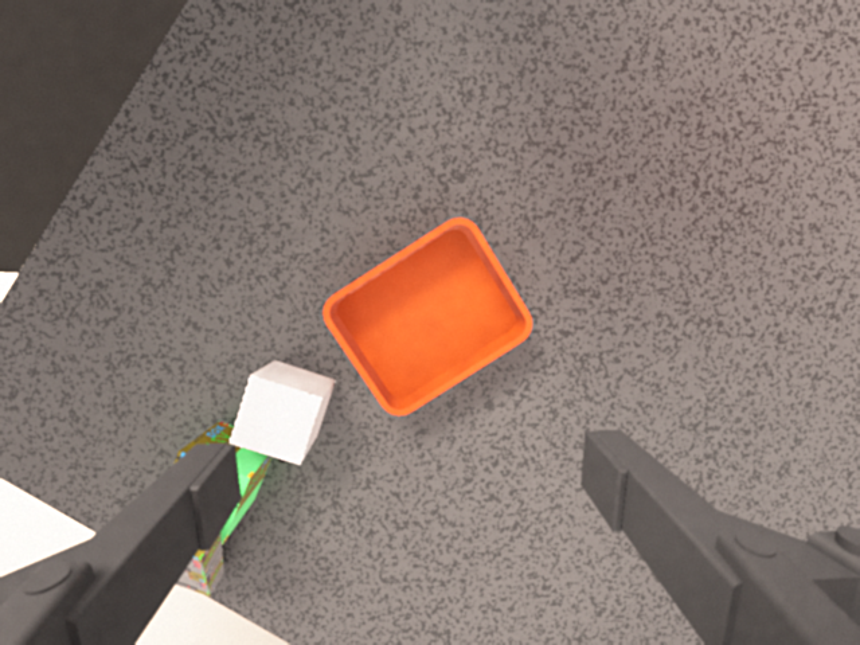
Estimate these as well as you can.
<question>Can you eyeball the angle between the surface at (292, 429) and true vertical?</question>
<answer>90°</answer>
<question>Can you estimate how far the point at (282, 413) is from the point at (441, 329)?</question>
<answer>0.146 meters</answer>
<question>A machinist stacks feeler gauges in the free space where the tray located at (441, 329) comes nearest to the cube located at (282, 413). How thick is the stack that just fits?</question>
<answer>0.030 meters</answer>
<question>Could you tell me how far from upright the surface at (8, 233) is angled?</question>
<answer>0°</answer>
